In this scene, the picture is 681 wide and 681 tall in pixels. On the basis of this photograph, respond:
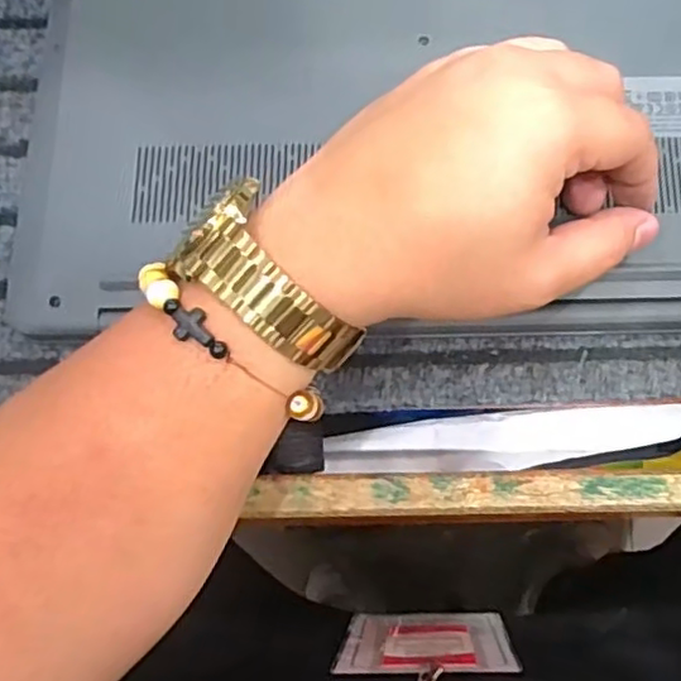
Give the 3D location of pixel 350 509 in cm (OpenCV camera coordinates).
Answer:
(0.7, 7.2, 30.8)

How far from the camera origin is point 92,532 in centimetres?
24.9

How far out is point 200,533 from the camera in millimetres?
267

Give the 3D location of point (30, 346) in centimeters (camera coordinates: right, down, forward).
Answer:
(-13.4, 0.3, 34.6)

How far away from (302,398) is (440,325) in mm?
77

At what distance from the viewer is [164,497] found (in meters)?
0.249

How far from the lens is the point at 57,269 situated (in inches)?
12.79

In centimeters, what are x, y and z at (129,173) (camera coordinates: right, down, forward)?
(-8.8, -7.3, 33.0)

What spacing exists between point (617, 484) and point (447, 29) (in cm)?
22.1

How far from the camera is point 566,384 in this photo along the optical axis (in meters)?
0.303

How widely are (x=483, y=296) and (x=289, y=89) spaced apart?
0.162 meters

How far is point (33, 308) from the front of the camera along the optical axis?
32.7 cm

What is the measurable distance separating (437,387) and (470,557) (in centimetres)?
64.8

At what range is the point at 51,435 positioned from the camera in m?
0.253

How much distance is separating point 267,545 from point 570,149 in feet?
2.750

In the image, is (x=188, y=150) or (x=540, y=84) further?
(x=188, y=150)

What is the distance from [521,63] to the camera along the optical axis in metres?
0.231

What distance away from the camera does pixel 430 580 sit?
35.05 inches
